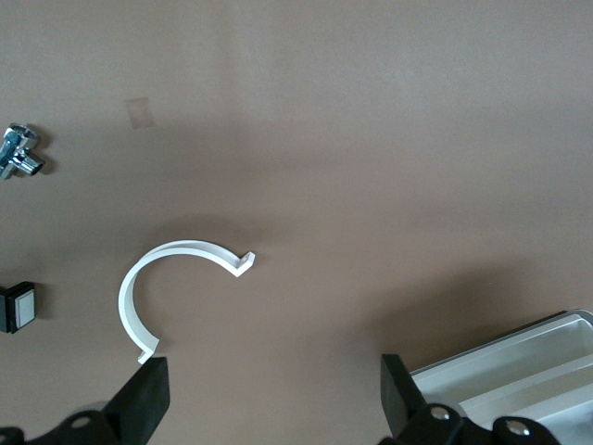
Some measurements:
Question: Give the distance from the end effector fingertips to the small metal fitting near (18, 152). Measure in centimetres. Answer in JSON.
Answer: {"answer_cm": 35.8}

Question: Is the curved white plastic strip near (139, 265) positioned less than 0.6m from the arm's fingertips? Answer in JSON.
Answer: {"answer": true}

